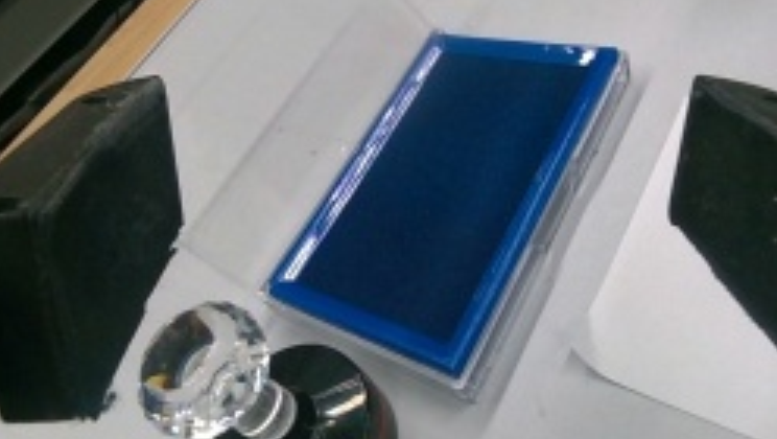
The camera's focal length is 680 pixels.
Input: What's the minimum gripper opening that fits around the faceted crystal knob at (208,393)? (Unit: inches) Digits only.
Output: 1.2
